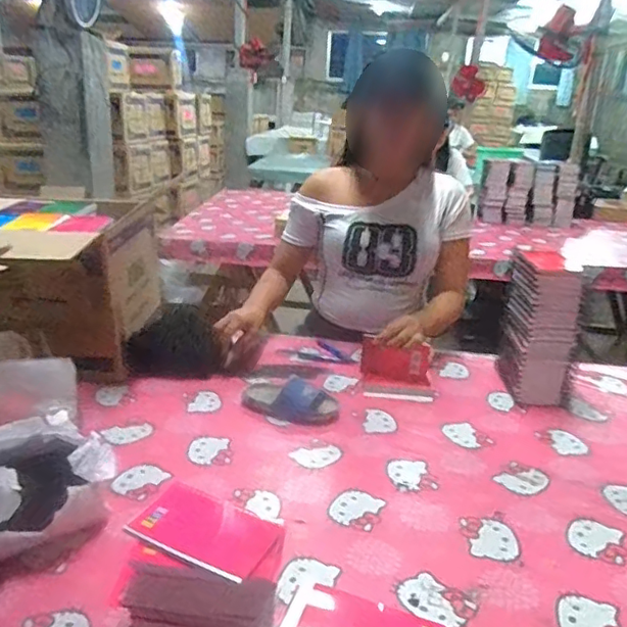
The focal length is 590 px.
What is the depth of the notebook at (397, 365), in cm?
114.0
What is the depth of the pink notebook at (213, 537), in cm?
56.1
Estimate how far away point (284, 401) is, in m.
1.031
